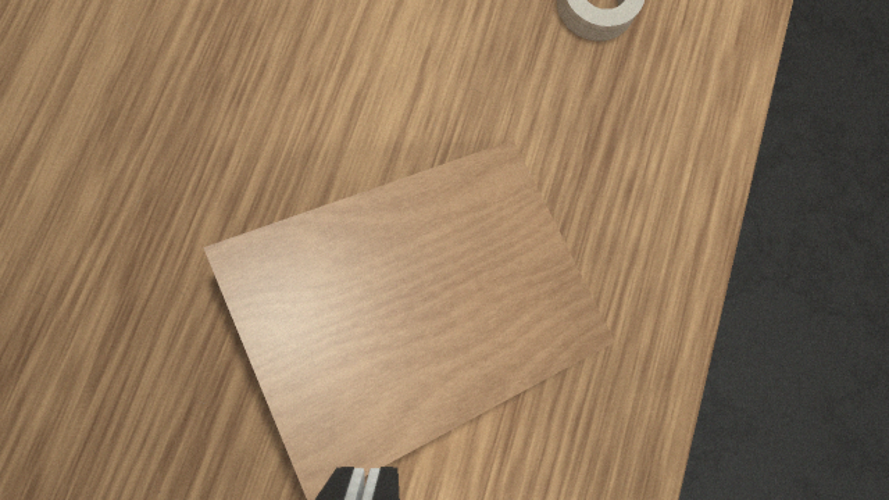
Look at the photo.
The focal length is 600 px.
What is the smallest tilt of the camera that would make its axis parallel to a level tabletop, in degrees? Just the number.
79

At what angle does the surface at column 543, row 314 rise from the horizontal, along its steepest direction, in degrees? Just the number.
14

